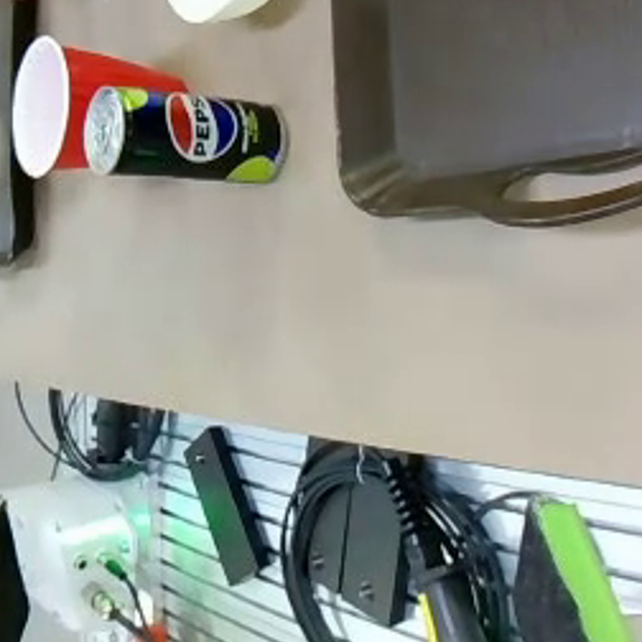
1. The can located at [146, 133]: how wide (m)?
0.050
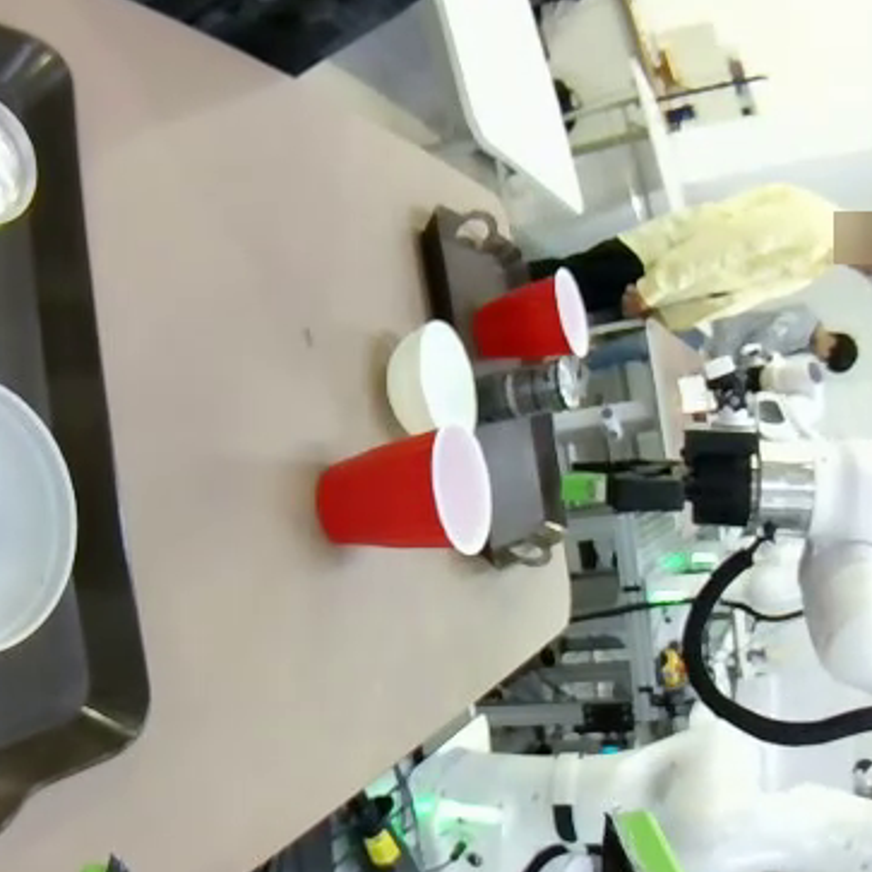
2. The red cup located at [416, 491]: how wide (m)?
0.079
